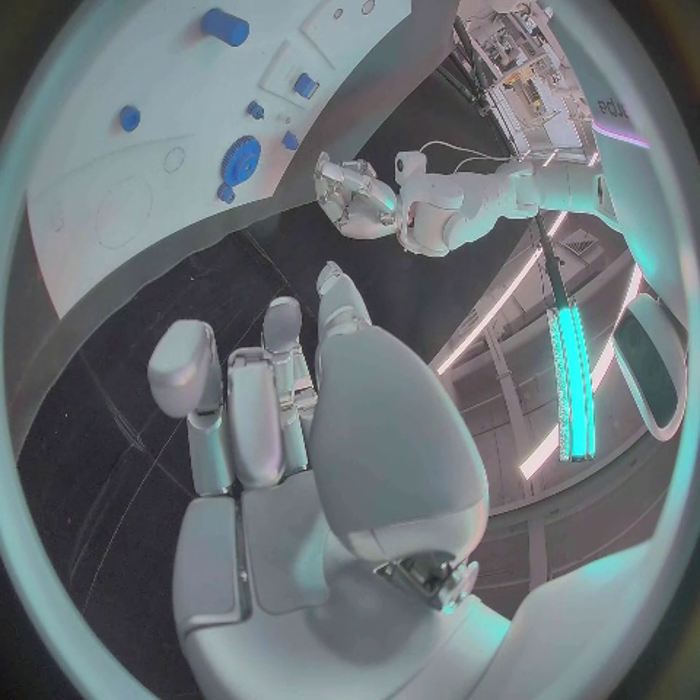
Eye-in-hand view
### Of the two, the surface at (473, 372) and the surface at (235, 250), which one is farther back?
surface at (473, 372)

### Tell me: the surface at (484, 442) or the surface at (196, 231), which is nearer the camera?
surface at (196, 231)

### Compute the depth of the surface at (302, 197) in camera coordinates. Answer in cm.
54.3

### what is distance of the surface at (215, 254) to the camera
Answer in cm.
64.4

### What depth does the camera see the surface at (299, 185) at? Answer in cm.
45.5

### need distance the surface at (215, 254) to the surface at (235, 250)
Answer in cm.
9.1

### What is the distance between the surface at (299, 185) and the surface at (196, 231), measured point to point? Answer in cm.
32.6

